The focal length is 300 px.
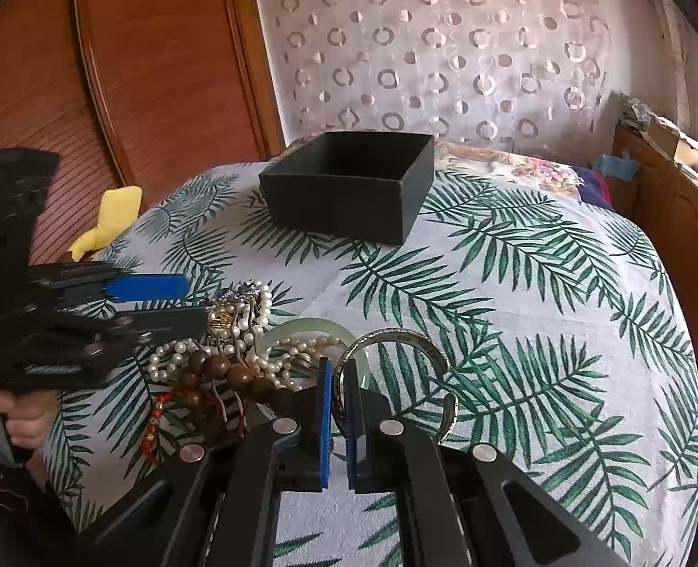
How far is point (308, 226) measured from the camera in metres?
0.253

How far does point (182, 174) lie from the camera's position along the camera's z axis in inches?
36.13

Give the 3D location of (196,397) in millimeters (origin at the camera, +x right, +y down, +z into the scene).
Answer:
(-83, 62, 139)

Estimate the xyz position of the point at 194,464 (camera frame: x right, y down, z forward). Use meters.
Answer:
(-0.039, 0.046, 0.057)

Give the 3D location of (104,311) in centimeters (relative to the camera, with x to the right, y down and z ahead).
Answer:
(-24.4, 2.6, 22.2)

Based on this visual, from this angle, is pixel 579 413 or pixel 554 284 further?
pixel 554 284

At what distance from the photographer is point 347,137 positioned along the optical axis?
30.2 cm

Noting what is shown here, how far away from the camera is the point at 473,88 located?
1464 mm

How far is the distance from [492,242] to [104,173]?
101.2cm

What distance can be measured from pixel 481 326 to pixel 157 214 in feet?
1.413

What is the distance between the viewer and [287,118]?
6.805ft

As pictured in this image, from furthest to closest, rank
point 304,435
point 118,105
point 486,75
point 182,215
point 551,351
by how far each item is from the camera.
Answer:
1. point 486,75
2. point 118,105
3. point 182,215
4. point 551,351
5. point 304,435

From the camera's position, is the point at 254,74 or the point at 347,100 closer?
the point at 254,74

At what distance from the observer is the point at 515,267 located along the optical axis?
0.651 feet

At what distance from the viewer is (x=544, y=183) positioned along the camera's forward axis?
896 millimetres

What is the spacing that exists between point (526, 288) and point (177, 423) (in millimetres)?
243

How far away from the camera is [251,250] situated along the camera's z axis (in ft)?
0.834

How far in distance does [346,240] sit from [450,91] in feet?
6.197

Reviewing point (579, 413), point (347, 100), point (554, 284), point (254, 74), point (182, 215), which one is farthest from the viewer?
point (347, 100)

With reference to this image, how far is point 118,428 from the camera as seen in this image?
0.135 m

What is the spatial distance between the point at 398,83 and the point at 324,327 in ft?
6.632

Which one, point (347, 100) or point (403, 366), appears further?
point (347, 100)

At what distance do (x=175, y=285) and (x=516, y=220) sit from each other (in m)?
0.289
